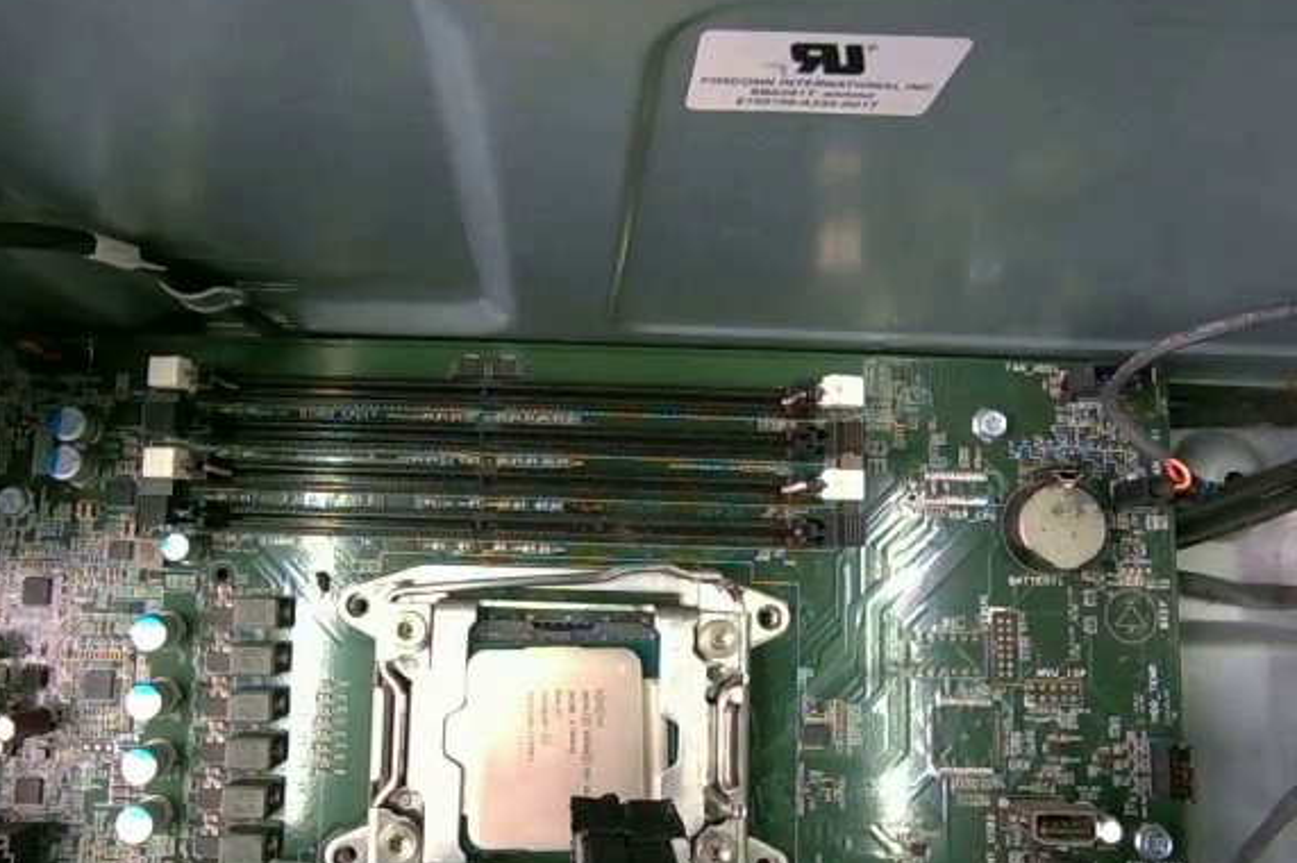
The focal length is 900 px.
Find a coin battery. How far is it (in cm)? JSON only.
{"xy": [1055, 530], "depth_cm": 20.3}
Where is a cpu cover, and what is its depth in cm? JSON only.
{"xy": [403, 707], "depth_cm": 19.8}
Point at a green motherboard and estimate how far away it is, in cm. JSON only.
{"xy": [934, 682], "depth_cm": 20.5}
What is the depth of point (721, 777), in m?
0.196
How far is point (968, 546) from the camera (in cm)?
20.8
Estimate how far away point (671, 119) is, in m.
0.115
